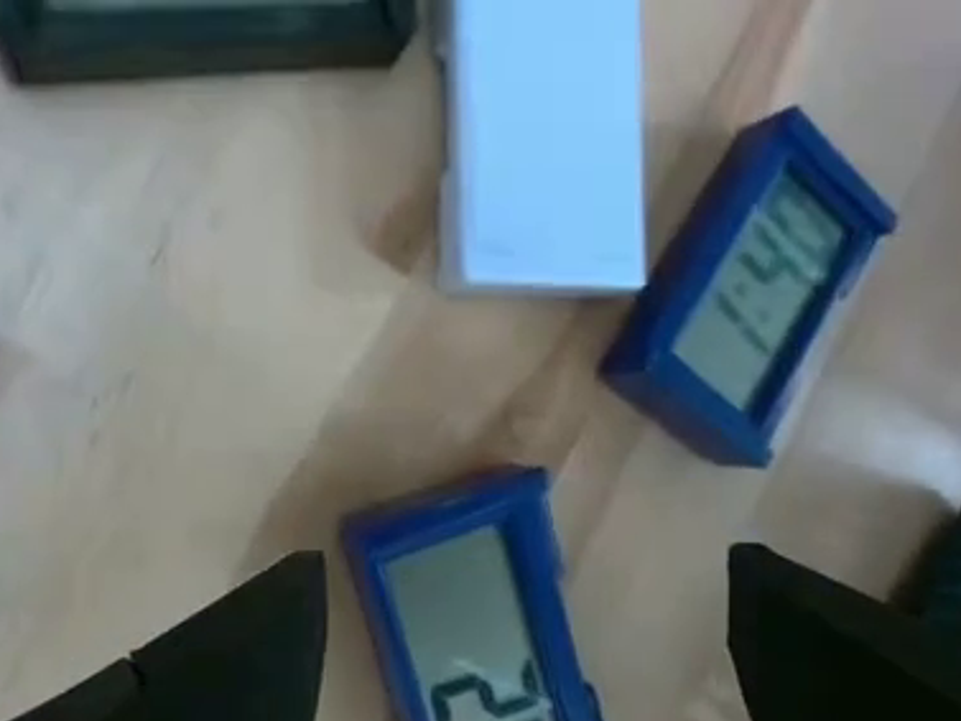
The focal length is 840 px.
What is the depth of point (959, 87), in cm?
19.3
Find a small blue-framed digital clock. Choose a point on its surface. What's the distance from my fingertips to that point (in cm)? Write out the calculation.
Where the fingertips would meet: pixel (548, 598), depth ≈ 10.9 cm
Small blue-framed digital clock: pixel (452, 549), depth ≈ 14.0 cm
Ahead = object depth - fingertip depth = 14.0 - 10.9 = 3.1 cm
Right of the fingertips ≈ -1.3 cm
Down from the fingertips ≈ -0.3 cm
Distance = √(ahead² + right² + down²) = √(3.1² + (-1.3)² + (-0.3)²) = 3.4 cm
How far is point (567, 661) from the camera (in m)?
0.147
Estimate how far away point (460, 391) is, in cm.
15.2
